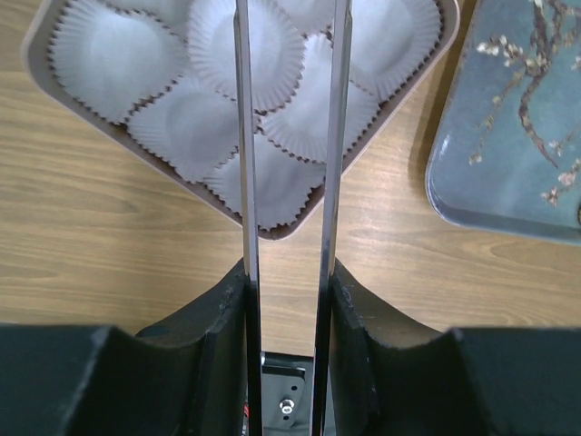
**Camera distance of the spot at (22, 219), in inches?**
10.8 in

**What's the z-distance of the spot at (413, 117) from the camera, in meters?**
0.275 m

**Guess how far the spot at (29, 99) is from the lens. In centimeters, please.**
24.6 cm

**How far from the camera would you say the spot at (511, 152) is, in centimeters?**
28.6 cm

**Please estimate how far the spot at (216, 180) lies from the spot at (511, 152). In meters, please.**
0.236 m

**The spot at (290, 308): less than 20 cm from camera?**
No

